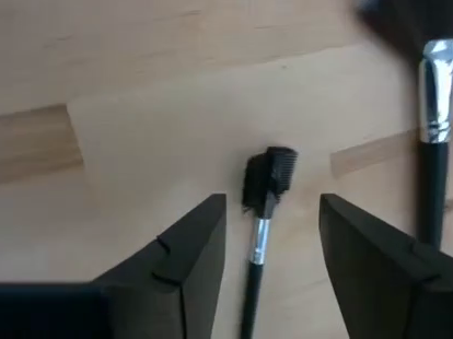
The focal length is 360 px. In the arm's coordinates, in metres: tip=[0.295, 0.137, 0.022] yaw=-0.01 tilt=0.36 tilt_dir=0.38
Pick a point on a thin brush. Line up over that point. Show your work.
Thin brush: pixel (431, 0)
Where the gripper would land: (239, 175)
Offset right in the image ~ 0.084 m
Offset up in the image ~ 0.070 m
Image right, in the arm's axes = (cos(yaw), sin(yaw)) = (cos(-0.01), sin(-0.01)) = (1.000, -0.010)
Image up, in the arm's axes = (-sin(yaw), cos(yaw)) = (0.010, 1.000)
Move = offset right * image right + offset up * image up = 0.084 * (1.000, -0.010) + 0.070 * (0.010, 1.000) = (0.085, 0.069) m
New position = tip + move = (0.295, 0.137) + (0.085, 0.069) = (0.380, 0.206) m
Distance to move = sqrt(0.085**2 + 0.069**2) = 0.109 m
Lined up before the move (within 0.02 m)? 0.109 >= 0.02, so no
